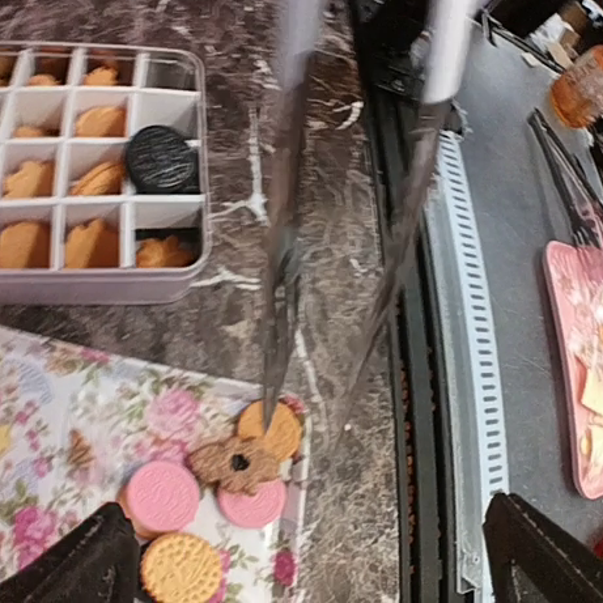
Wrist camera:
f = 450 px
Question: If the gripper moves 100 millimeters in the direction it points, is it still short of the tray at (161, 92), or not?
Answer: yes

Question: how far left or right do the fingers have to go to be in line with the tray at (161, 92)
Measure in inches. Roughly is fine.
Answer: left by 4 inches

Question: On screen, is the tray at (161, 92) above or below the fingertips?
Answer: above

